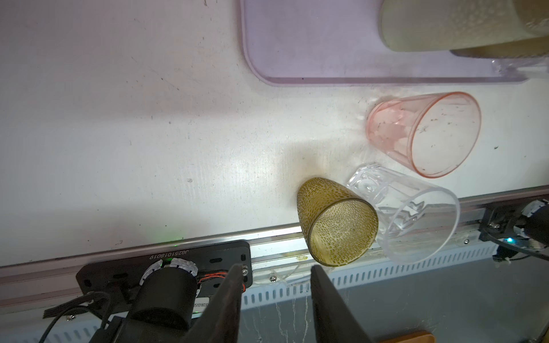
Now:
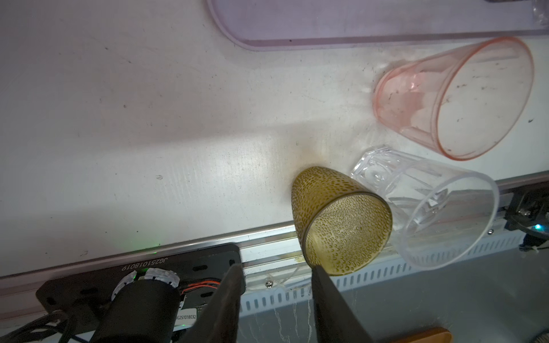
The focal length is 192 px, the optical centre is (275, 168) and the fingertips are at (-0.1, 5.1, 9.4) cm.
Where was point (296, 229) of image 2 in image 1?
[301, 227]
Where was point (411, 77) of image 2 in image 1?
[395, 112]
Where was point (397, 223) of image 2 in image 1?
[383, 227]
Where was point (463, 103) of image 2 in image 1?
[435, 133]
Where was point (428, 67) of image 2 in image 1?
[406, 107]
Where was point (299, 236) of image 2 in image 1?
[305, 232]
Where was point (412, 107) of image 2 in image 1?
[395, 135]
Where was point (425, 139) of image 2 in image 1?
[404, 160]
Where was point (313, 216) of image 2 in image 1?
[316, 217]
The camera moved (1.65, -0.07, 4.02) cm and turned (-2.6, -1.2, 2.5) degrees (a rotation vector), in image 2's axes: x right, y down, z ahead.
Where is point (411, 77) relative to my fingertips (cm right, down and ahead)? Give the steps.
Same point in image 1: (395, 112)
Lens distortion: small
Corrected for the turn = (395, 112) rotated by (2.6, 1.2, -2.5) degrees = (400, 96)
Disparity in y = 96 − 77 = 19 px
Pixels from centre = 96 − 168 = -72 px
Depth = (focal length × move down − pixels from centre × move ahead) / disparity = (192 × (-0.07) − (-72) × 4.02) / 19 = (-13.44 − (-289.44)) / 19 = 276 / 19 = 14.5 cm
Right of the camera ≈ 10.3 cm
Down from the camera ≈ -6.5 cm
From the fingertips = (right, down, depth) − fingertips = (10.3, -6.5, 14.5) − (-0.1, 5.1, 9.4) = (10.4, -11.6, 5.1) cm
Is that point where the fingertips would close? no
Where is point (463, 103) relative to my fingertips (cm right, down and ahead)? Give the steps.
Same point in image 1: (435, 133)
Lens distortion: small
Corrected for the turn = (435, 133) rotated by (2.6, 1.2, -2.5) degrees = (442, 116)
Disparity in x = 442 − 463 = -21 px
Pixels from centre = 442 − 275 = 167 px
Depth = (focal length × move right − pixels from centre × move ahead) / disparity = (192 × 1.65 − 167 × 4.02) / (-21) = (316.8 − 671.34) / (-21) = -354.54 / (-21) = 16.9 cm
Right of the camera ≈ 16.6 cm
Down from the camera ≈ -5.4 cm
From the fingertips = (right, down, depth) − fingertips = (16.6, -5.4, 16.9) − (-0.1, 5.1, 9.4) = (16.7, -10.5, 7.5) cm
Is that point where the fingertips would close? no
